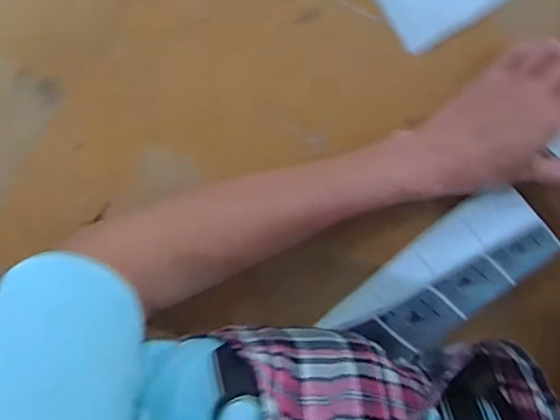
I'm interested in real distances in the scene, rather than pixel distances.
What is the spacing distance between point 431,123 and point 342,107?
0.07m

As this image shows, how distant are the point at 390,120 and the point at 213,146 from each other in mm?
128

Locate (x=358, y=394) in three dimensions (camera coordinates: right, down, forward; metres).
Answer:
(0.039, 0.083, 0.281)

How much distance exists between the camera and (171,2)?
37.9cm

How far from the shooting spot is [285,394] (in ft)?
0.86

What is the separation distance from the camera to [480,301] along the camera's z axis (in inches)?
15.87

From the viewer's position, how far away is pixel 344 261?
0.42 meters

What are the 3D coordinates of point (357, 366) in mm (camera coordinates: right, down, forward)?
(41, 75, 298)

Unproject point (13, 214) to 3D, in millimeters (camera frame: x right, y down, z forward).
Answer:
(-171, -2, 402)

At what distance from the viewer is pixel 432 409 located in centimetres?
30.7

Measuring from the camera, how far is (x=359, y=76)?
39.6cm

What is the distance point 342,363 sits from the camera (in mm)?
296

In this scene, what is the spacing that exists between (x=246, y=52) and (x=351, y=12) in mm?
80

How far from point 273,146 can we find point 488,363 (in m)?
0.20

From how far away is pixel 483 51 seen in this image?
38.0 centimetres

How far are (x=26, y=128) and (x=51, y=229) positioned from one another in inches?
2.70

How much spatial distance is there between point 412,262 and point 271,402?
0.20 metres

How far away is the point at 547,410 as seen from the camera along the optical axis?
296mm
